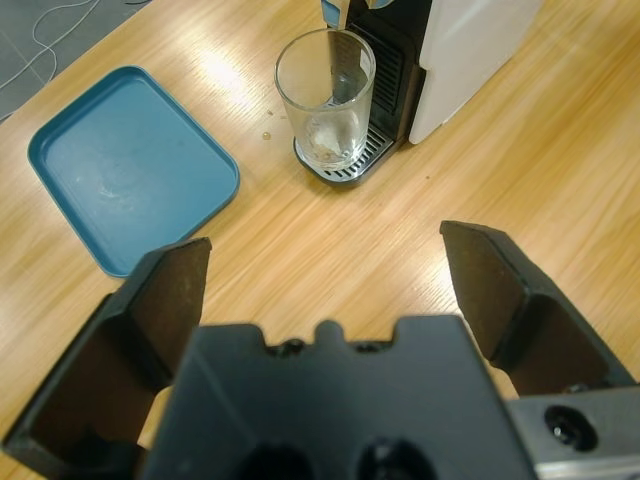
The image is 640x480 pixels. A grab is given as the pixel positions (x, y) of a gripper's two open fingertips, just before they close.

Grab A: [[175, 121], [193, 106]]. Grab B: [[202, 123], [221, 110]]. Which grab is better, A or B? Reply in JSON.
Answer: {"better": "A", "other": "misses"}

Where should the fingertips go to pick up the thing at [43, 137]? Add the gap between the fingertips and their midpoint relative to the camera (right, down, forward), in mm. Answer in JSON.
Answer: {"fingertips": [[179, 125], [197, 110]], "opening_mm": 27, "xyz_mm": [-158, -161, 338]}

